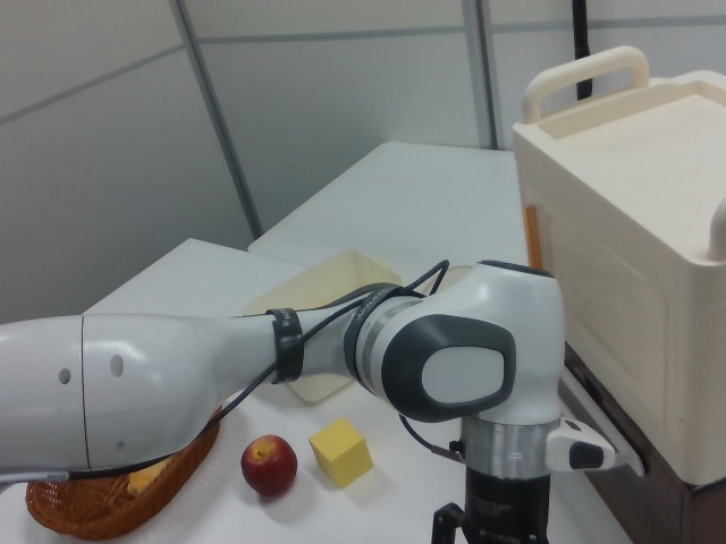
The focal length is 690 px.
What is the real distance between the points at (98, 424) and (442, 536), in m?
0.367
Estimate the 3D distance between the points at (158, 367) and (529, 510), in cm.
33.9
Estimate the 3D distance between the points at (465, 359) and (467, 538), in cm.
21.7
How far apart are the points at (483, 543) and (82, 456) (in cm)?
36.3
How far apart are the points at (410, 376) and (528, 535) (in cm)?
19.4
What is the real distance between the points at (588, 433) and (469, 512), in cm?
12.7
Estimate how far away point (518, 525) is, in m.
0.590
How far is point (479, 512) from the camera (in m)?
0.603
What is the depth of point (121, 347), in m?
0.455
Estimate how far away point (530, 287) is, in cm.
55.9
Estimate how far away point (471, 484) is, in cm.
61.0
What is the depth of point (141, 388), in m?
0.449
